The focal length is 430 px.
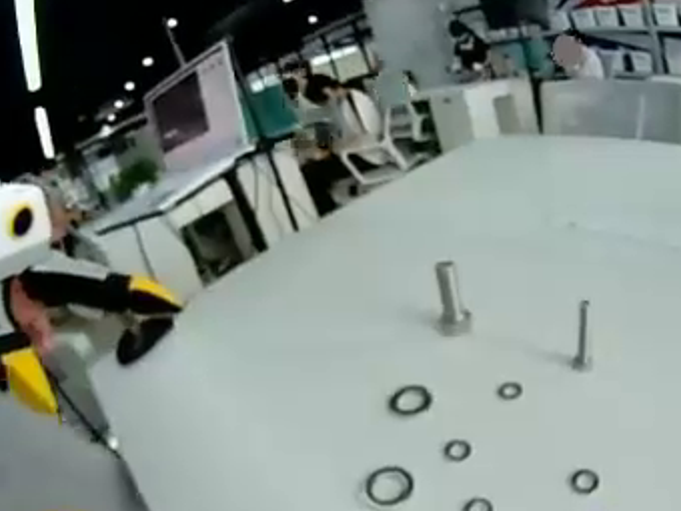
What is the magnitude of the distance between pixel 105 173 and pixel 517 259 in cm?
472.0

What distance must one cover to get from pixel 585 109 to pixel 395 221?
2.286 feet

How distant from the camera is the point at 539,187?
677 millimetres

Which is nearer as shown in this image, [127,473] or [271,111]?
[127,473]

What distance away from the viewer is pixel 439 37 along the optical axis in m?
3.630

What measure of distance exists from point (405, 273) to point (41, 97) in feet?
16.042

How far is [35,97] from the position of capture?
3548mm

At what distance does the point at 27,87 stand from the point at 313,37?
314.3 centimetres

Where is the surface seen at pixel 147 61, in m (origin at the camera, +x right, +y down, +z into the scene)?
(-2.119, -2.347, 4.195)

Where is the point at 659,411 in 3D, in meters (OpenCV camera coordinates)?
(0.226, 0.093, 0.220)

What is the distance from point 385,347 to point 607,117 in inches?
37.61

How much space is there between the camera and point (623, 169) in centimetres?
67.7

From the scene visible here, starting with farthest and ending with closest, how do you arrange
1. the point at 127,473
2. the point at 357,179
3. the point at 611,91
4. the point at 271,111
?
the point at 357,179 → the point at 271,111 → the point at 611,91 → the point at 127,473

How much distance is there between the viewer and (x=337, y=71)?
172.61 inches

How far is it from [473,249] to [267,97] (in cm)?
177.6

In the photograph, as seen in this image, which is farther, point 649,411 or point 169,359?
point 169,359

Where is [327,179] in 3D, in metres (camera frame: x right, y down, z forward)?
(-0.081, -0.510, 2.813)

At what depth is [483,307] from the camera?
0.403m

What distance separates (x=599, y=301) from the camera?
0.353 m

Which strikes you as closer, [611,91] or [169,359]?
[169,359]

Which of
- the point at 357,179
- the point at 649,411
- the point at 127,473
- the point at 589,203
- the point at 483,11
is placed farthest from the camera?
the point at 483,11

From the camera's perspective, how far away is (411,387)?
1.072ft

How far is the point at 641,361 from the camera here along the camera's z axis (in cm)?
26.8
